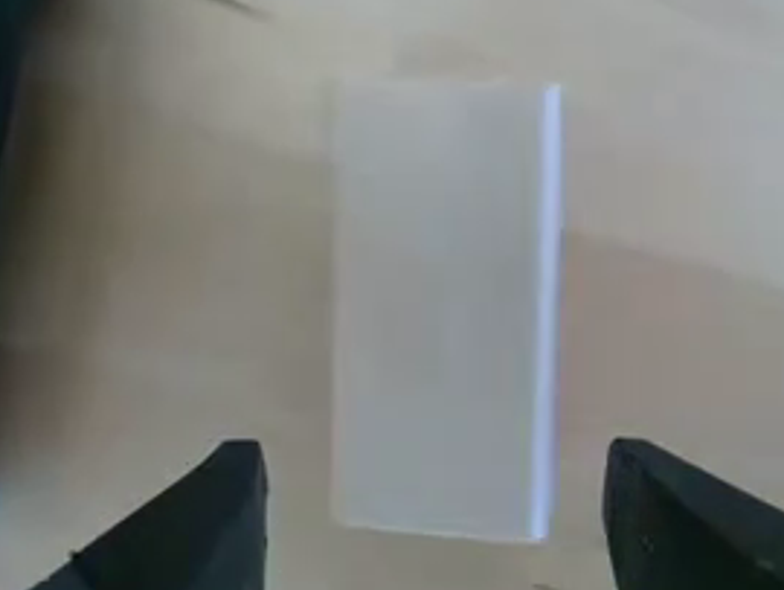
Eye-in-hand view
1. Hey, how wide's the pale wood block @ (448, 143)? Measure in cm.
3.6 centimetres.
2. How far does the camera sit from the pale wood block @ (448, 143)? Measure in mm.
151 millimetres.
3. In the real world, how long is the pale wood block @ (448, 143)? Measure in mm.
74 millimetres.
